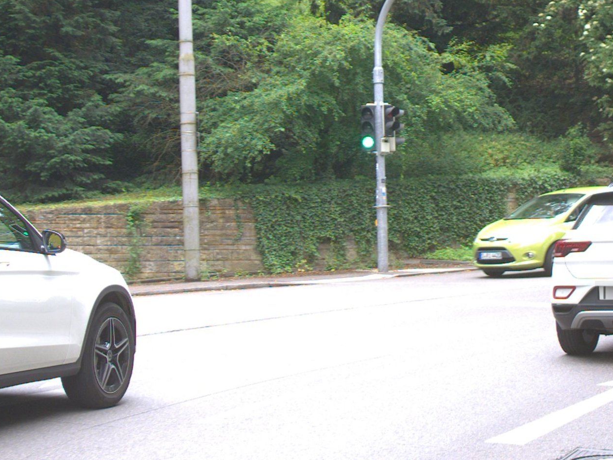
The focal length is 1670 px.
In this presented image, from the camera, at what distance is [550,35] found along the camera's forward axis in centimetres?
3867

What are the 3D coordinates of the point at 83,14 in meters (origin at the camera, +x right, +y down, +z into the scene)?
(-4.99, -4.79, 37.27)

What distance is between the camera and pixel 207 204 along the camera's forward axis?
3087 cm

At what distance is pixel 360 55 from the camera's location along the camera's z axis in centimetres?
3166

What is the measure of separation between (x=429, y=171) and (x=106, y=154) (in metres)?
7.62

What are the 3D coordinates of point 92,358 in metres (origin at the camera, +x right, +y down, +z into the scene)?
(-1.43, 0.86, 11.18)

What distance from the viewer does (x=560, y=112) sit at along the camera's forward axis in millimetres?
41279

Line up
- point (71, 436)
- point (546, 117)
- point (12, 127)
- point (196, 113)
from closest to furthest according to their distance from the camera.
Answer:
point (71, 436)
point (196, 113)
point (12, 127)
point (546, 117)

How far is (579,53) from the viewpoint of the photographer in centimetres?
4162

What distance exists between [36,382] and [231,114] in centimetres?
2311

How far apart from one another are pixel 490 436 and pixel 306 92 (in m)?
21.7

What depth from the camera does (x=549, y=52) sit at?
3868 cm

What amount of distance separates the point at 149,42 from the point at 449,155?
24.1 feet

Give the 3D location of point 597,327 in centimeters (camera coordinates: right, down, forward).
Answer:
(239, 79, 1380)

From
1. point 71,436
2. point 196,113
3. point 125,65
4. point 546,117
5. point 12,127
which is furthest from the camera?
point 546,117

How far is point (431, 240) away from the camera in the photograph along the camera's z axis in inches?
1338

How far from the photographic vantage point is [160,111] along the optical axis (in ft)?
114

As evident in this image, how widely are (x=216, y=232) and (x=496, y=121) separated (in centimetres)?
646

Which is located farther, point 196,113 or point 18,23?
point 18,23

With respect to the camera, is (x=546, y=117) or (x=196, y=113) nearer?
(x=196, y=113)

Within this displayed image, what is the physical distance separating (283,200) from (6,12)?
291 inches

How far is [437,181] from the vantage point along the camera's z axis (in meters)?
34.4
